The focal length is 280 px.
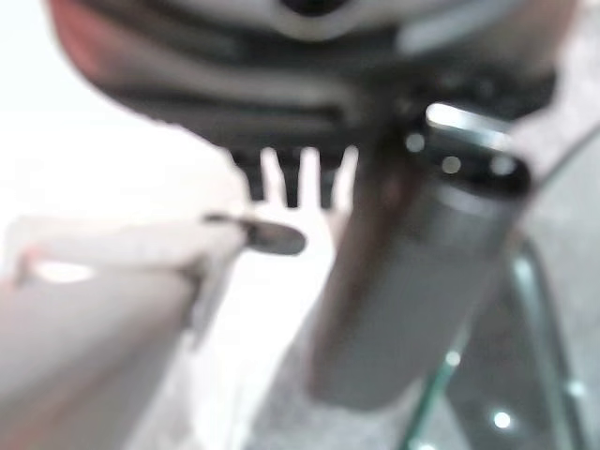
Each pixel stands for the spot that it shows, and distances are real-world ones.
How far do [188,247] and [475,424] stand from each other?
18.8 cm

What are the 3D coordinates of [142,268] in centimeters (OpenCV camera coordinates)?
(-6.9, 1.3, 11.6)

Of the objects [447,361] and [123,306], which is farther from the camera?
[447,361]

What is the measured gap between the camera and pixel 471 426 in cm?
16.1

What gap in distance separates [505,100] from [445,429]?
0.182m

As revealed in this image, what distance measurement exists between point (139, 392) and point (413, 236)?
97mm

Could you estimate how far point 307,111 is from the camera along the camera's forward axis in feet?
0.175

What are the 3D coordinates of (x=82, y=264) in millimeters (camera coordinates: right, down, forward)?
(-77, 10, 96)

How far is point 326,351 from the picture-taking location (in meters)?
0.082

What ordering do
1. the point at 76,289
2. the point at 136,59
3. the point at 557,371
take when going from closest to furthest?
1. the point at 136,59
2. the point at 76,289
3. the point at 557,371

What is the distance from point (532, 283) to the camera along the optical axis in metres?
0.152

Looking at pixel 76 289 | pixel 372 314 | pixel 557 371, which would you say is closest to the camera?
pixel 372 314

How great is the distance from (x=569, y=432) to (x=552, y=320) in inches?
2.35

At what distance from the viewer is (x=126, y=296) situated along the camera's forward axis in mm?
97

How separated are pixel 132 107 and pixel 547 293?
0.192 metres

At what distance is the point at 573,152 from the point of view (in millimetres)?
160

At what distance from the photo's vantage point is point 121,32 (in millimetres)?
39

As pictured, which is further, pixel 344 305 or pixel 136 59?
pixel 344 305

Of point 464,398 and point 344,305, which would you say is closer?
point 344,305

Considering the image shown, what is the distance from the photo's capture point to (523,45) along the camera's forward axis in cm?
4.1

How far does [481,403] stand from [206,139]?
0.631ft

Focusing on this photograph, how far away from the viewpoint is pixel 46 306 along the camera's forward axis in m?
0.075

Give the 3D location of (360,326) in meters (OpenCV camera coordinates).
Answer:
(0.011, 0.021, 0.067)
